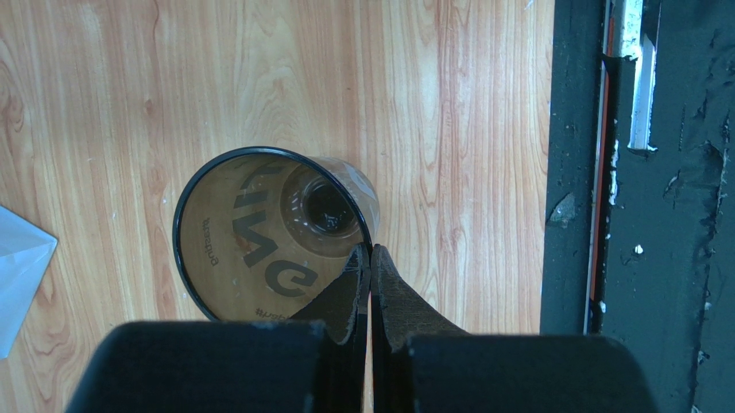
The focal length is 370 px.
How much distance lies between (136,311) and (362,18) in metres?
0.261

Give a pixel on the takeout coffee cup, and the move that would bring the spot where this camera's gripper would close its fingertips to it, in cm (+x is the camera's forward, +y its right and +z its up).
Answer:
(267,241), offset (4.4, -5.4, 0.3)

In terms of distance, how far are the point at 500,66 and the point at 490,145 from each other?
4.9cm

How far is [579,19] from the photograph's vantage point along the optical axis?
22.9cm

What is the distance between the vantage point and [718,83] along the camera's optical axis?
0.217 metres

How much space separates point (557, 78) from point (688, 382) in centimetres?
22.2

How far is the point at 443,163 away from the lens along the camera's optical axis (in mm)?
241

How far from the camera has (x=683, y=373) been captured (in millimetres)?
248

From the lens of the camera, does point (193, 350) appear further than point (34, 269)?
No

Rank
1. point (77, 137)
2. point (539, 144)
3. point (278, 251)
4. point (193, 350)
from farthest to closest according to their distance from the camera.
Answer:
point (77, 137) → point (539, 144) → point (278, 251) → point (193, 350)

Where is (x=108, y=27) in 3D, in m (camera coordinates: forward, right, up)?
(0.242, -0.173, 0.120)

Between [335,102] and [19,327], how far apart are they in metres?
0.296

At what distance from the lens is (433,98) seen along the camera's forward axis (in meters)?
0.235

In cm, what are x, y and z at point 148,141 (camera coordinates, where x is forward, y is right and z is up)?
(25.2, -15.3, 4.7)

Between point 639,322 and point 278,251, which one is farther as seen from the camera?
point 639,322

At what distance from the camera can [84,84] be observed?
24.9 centimetres

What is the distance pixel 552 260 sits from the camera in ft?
0.857

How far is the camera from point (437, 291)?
0.837 ft
